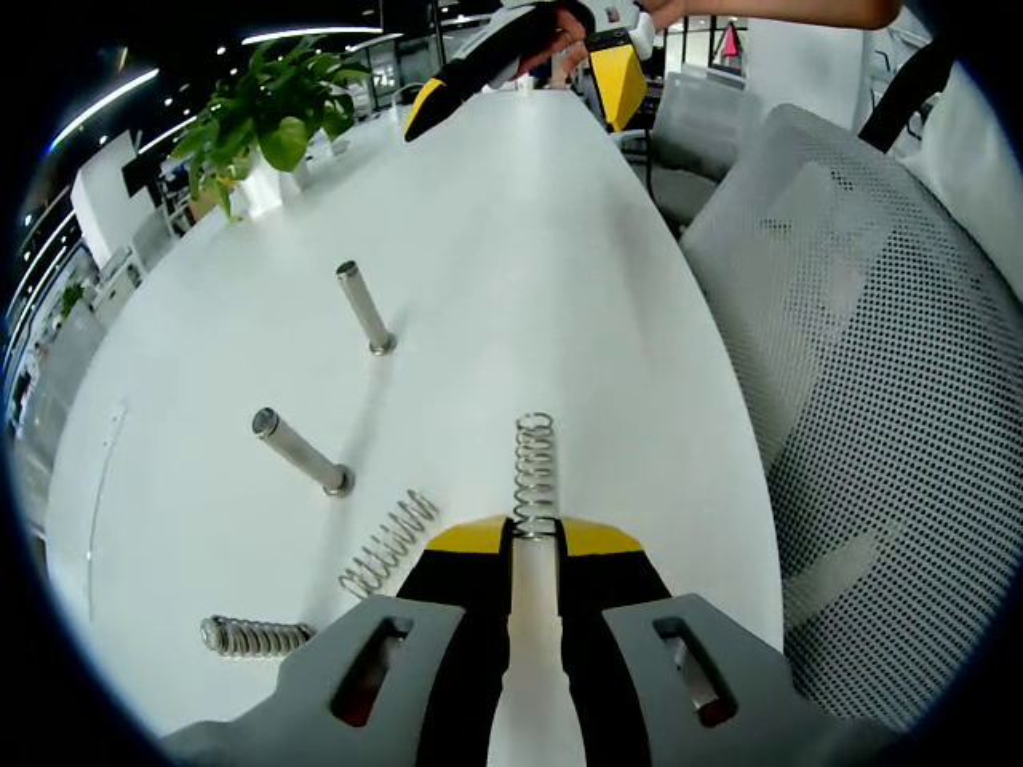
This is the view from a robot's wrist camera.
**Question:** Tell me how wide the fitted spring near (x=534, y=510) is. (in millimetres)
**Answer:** 17 mm.

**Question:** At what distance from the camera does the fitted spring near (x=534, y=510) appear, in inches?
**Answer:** 5.1 in.

